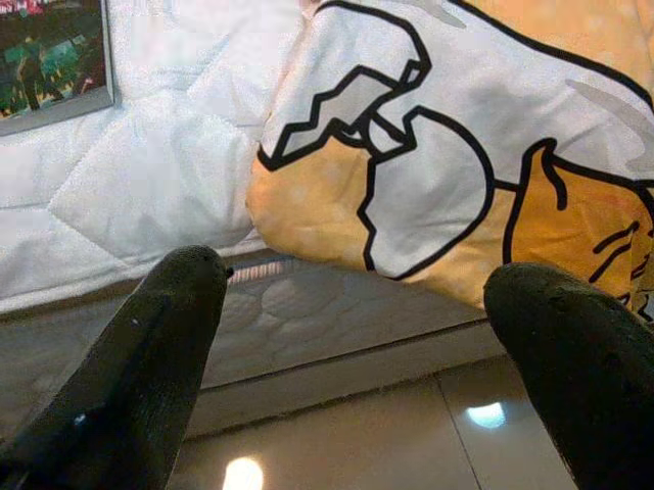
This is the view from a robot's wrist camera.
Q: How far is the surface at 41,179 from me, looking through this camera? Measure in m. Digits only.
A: 0.234
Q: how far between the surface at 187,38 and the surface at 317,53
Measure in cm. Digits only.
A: 8.9
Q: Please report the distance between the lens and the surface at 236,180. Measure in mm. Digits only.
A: 252
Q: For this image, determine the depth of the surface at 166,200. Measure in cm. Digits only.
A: 24.8
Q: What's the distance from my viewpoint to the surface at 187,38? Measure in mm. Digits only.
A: 267
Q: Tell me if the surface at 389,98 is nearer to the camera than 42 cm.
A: Yes.
